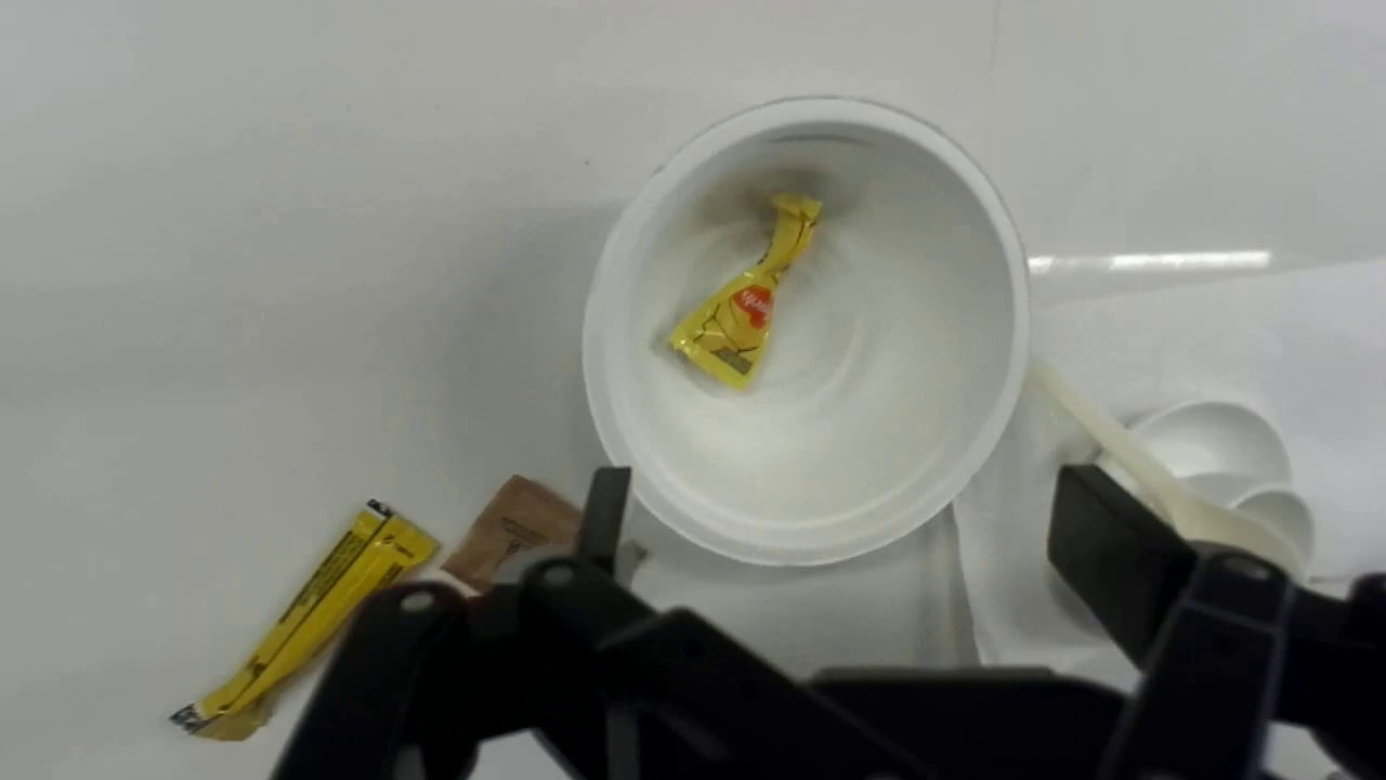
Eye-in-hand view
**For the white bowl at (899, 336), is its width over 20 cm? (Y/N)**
N

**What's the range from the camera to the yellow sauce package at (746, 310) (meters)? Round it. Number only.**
0.30

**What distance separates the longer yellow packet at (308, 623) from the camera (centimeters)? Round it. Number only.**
29

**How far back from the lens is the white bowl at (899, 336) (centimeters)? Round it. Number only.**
31

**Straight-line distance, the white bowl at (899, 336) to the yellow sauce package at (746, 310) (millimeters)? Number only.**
64

